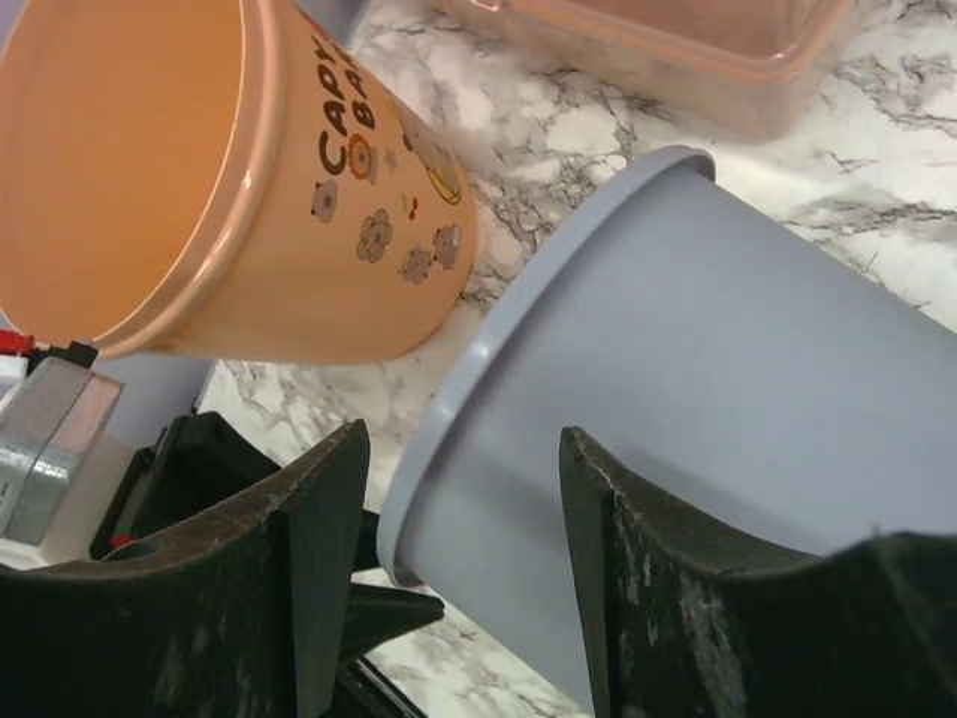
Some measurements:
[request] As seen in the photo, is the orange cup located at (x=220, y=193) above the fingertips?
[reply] Yes
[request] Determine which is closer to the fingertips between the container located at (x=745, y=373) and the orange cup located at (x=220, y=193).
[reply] The container
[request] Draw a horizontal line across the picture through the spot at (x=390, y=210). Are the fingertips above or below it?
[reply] Below
